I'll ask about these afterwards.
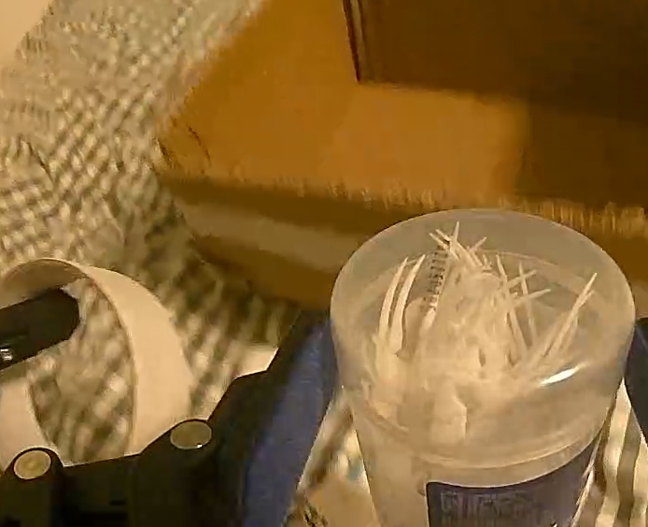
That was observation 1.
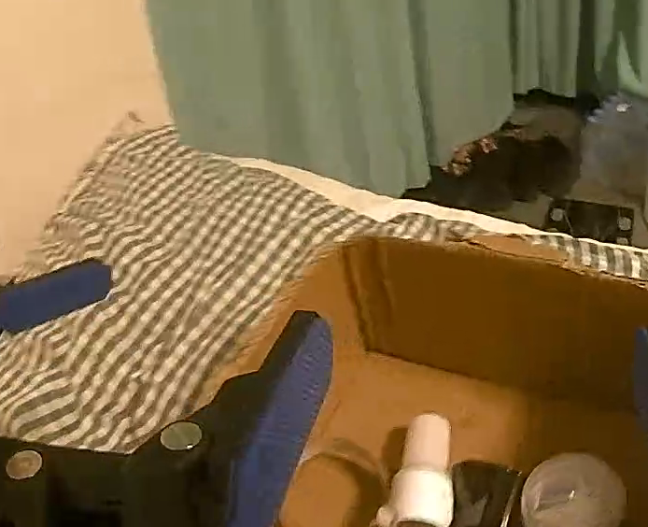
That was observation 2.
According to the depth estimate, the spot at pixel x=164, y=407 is 0.516 m from the camera.
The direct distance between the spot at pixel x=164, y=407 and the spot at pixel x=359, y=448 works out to 0.190 m.
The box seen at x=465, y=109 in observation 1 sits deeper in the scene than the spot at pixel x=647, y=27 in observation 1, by 0.109 m.
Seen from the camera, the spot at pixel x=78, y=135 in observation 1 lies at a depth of 0.534 m.
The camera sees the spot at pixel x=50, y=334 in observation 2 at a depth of 0.616 m.
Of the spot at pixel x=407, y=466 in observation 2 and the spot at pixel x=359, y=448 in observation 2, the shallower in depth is the spot at pixel x=407, y=466 in observation 2.
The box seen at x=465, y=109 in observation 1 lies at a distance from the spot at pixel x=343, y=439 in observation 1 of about 0.269 m.
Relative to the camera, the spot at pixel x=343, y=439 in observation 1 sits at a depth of 0.308 m.
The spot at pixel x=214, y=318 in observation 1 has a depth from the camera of 0.387 m.
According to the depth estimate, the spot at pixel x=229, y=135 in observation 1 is 0.332 m from the camera.
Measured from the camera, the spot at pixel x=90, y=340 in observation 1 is 0.394 m away.
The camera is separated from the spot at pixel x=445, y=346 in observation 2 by 0.440 m.
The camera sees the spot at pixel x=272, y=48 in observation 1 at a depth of 0.349 m.
